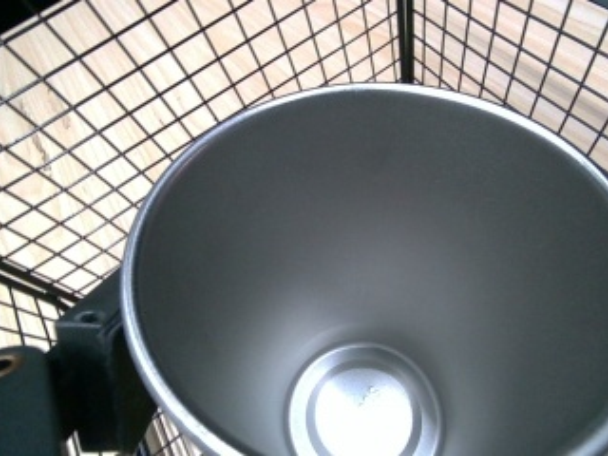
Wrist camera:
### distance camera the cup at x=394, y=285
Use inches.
4.1

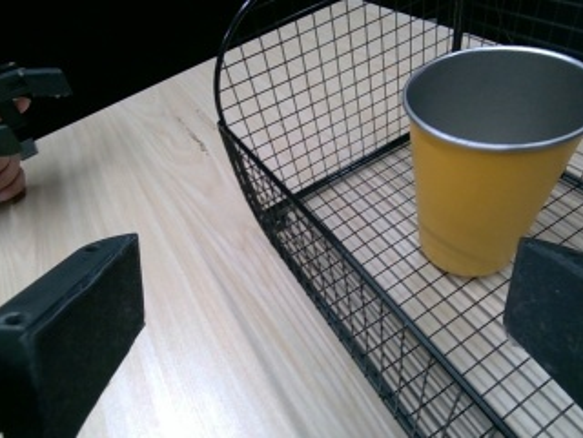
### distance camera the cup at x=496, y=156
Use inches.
6.4

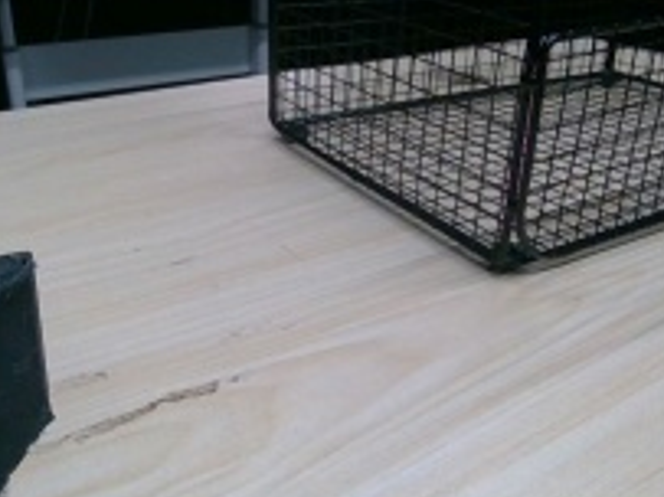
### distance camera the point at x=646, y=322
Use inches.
10.9

